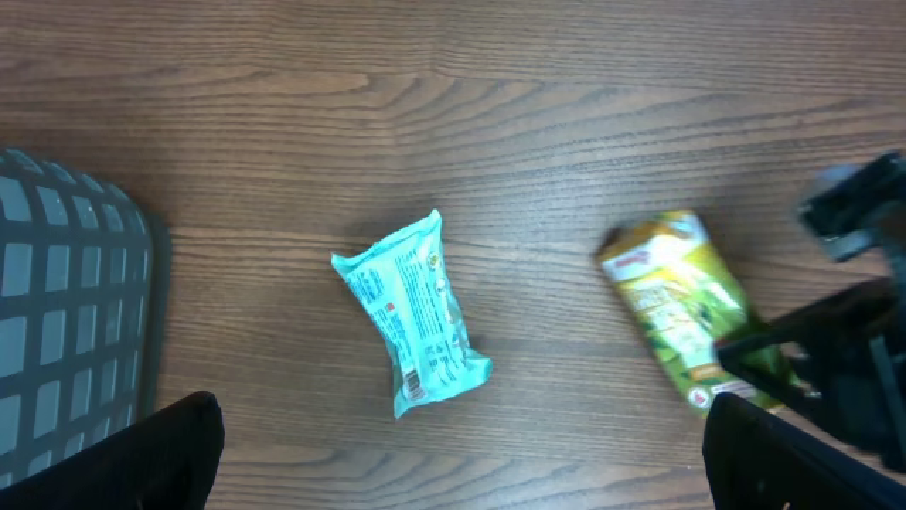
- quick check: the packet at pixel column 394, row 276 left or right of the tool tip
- left
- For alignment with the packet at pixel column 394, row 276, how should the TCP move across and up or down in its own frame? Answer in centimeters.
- Shift 4 cm left and 8 cm down.
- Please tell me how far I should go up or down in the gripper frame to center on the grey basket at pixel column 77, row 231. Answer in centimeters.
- The gripper should go 2 cm down.
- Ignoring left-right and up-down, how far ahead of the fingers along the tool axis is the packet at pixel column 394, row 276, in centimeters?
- Close to 21 cm.
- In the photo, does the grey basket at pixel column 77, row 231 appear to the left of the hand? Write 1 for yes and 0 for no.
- 1
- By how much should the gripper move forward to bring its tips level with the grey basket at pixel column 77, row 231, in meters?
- 0.15 m ahead.
